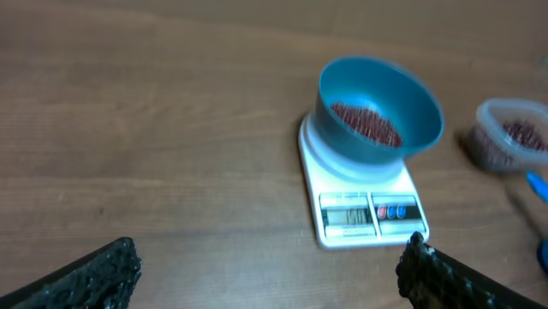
the on-screen vertical direction for getting the blue bowl at (364, 81) to the white scale at (368, 214) is down
Centring the white scale at (368, 214) horizontally in the photo means moving it to the left.
